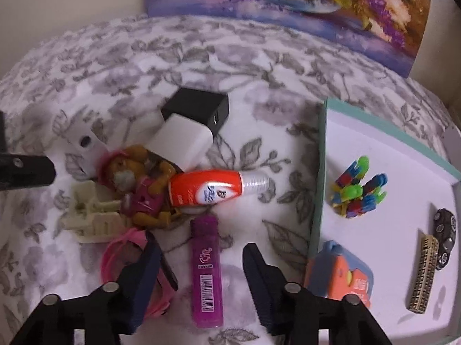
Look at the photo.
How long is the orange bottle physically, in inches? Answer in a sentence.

I'd guess 3.0 inches.

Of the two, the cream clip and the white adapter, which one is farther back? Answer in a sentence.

The more distant is the white adapter.

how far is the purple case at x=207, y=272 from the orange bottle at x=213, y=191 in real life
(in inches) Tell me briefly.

2.2 inches or so.

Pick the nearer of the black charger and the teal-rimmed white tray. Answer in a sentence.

The teal-rimmed white tray sits closer.

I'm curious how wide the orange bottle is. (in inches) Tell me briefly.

Around 0.9 inches across.

